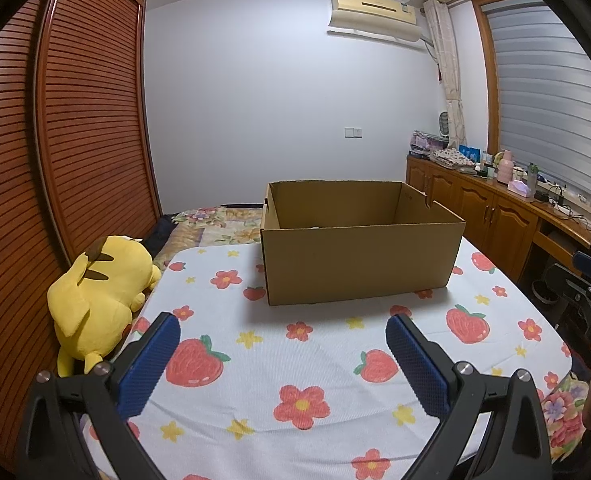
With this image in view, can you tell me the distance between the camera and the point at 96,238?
0.641 meters

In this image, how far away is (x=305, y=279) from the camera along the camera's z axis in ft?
1.074

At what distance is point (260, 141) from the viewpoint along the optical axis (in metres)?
1.994

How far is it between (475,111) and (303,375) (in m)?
2.351

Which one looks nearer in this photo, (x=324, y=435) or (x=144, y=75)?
(x=324, y=435)

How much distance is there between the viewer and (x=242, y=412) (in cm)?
19.7

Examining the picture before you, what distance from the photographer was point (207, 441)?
0.535 ft

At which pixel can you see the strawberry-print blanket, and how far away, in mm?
[326,379], 235 mm

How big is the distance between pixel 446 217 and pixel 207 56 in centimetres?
218.5

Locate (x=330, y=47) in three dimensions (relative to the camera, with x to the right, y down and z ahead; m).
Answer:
(0.328, -1.687, 1.662)

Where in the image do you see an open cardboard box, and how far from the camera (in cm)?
[360,259], 31.7 cm

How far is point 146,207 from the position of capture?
1.057 metres

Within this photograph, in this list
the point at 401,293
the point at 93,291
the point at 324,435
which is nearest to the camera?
the point at 324,435

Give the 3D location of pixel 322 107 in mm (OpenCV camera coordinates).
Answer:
(244, -1150, 1920)

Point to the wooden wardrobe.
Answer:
(65, 118)

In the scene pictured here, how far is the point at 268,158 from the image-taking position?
2.067m

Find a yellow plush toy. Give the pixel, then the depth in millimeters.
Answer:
(97,299), 457 millimeters

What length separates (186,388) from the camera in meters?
0.216

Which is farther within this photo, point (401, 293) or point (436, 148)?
point (436, 148)

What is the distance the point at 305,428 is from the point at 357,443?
0.172 ft

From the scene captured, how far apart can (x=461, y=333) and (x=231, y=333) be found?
31.8 centimetres
